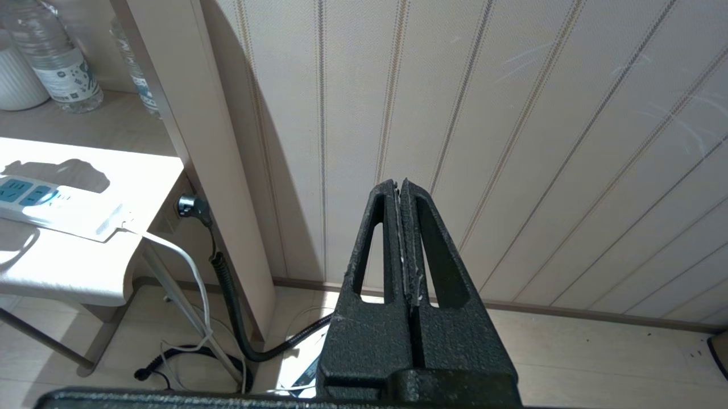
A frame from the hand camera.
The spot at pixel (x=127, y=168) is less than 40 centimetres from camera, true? No
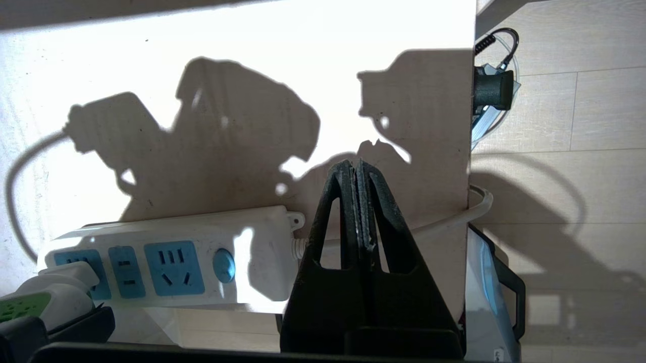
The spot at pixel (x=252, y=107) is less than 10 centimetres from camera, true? No
